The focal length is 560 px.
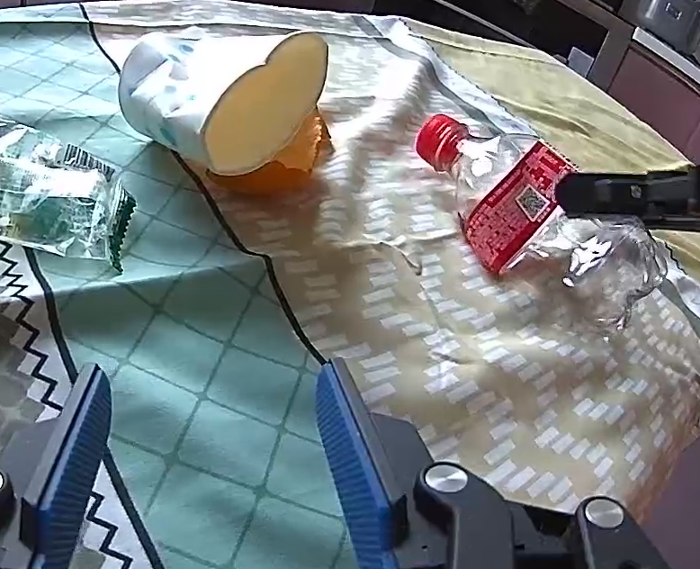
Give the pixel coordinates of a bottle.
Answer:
[539, 212]

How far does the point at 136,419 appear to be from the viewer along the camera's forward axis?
0.15 meters

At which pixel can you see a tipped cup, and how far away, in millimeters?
(215, 102), 196 millimeters

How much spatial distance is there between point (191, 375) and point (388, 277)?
105 mm

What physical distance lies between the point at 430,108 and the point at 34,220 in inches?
12.61

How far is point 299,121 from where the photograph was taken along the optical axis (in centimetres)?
23.6

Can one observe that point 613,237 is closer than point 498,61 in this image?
Yes

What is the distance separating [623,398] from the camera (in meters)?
0.25

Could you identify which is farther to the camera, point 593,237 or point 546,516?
point 593,237

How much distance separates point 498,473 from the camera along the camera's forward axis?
7.60 inches

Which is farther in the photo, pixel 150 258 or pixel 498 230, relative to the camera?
pixel 498 230

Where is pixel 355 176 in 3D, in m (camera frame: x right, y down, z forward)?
(0.004, -0.057, 0.296)

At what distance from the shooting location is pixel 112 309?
0.571ft

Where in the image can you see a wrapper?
[25,197]

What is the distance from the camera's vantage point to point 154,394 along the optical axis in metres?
0.16

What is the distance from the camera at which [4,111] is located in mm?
227

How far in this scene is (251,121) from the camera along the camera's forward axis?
0.690 feet

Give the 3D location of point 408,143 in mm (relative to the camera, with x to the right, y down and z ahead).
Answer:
(41, -91, 359)

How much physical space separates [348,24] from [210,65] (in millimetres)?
329

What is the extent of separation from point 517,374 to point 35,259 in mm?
199
